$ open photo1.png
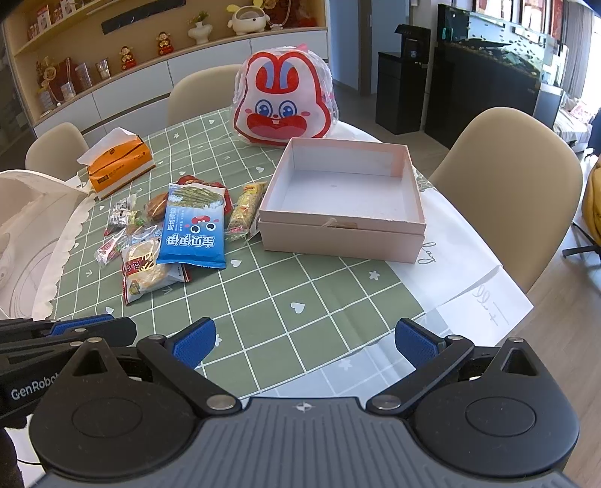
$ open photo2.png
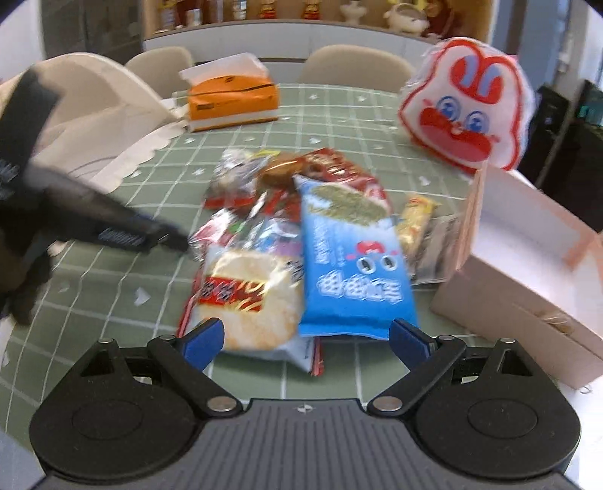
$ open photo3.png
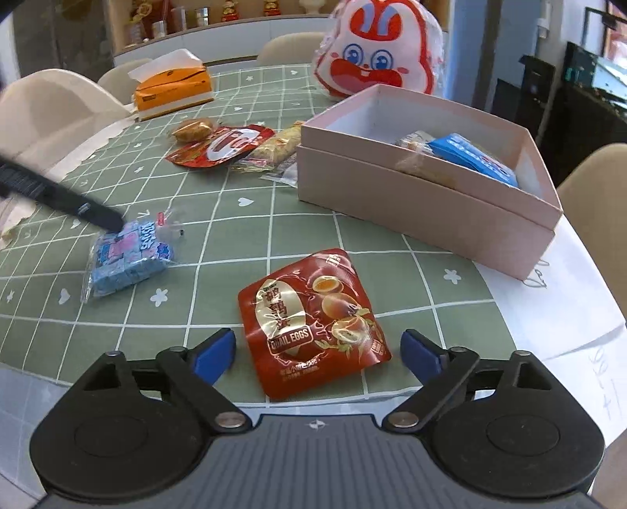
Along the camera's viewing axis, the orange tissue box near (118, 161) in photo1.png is 50.2 cm out.
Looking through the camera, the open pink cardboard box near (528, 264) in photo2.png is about 26.1 cm away.
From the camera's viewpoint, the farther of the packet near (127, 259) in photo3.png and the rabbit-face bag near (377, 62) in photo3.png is the rabbit-face bag.
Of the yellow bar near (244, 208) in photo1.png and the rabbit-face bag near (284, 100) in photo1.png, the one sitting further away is the rabbit-face bag.
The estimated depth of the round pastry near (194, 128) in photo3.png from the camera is 34.7 cm.
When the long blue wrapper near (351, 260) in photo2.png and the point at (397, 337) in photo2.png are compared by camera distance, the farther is the long blue wrapper near (351, 260) in photo2.png.
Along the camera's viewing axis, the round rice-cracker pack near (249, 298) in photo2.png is 18.9 cm out.
